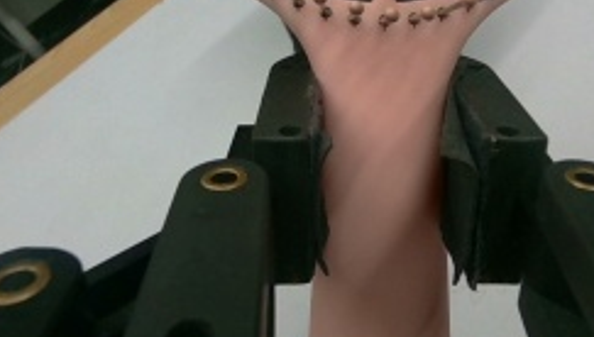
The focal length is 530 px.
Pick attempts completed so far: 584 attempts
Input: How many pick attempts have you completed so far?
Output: I have completed 584 pick attempts so far.
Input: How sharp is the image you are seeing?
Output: Somewhat soft and low resolution
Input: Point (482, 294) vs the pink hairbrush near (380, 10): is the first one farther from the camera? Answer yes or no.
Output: Yes
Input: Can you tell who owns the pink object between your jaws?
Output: No, the photo doesn't show who owns it.
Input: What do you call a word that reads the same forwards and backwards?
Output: A word that reads the same both ways is called a palindrome.
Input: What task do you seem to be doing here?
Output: Gripping a pink handled object
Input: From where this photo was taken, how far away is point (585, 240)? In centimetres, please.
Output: 6.0
